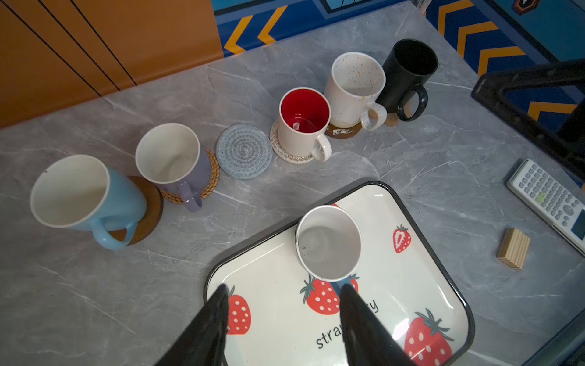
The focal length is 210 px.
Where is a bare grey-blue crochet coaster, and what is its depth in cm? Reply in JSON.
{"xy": [244, 151], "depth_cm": 38.8}
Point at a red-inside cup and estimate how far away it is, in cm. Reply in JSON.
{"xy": [304, 120], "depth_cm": 40.4}
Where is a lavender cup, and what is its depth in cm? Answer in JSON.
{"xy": [174, 159], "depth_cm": 35.8}
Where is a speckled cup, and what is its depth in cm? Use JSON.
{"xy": [354, 85], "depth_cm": 40.2}
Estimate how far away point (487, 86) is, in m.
0.14
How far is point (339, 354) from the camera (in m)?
0.30
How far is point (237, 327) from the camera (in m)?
0.30
